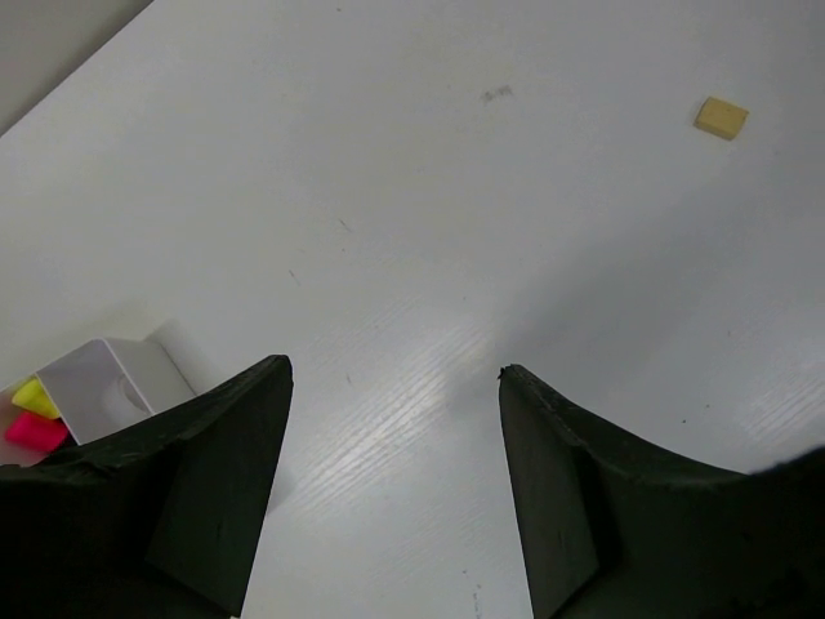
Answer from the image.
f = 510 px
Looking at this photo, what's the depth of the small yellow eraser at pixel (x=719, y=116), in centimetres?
39.7 cm, roughly.
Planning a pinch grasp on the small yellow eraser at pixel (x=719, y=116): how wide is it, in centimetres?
Probably around 3.3 cm.
